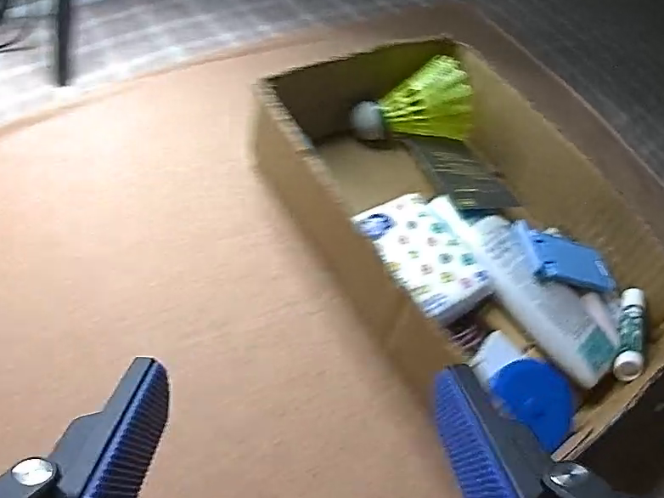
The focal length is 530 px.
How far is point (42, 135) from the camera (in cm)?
34.1
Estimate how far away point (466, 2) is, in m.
0.555
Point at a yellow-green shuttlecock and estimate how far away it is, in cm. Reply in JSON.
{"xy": [427, 101], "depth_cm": 34.7}
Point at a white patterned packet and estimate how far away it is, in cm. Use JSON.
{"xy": [427, 258], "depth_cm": 28.0}
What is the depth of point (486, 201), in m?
0.315
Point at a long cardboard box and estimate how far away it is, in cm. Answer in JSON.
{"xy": [291, 178], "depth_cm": 29.8}
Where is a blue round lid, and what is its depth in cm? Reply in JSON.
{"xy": [533, 403], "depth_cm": 22.5}
